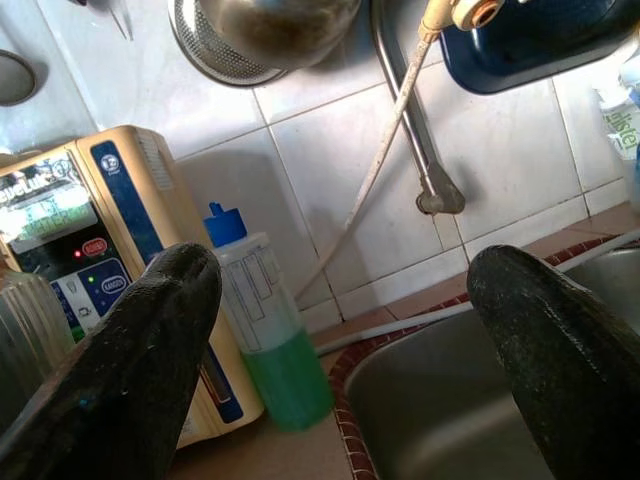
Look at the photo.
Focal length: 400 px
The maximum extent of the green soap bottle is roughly twenty-one centimetres.
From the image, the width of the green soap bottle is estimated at six centimetres.
